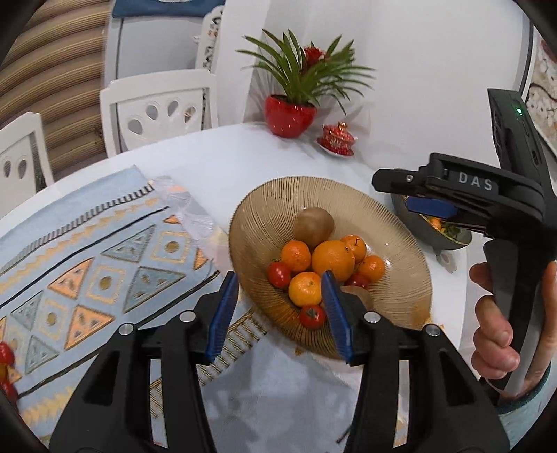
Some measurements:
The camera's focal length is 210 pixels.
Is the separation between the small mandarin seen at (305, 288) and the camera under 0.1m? No
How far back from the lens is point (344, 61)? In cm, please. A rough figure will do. 47cm
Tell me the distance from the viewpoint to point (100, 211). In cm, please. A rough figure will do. 25cm
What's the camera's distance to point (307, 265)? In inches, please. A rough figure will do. 10in
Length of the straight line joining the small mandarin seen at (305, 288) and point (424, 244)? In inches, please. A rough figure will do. 14in
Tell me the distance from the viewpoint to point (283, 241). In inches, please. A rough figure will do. 12in
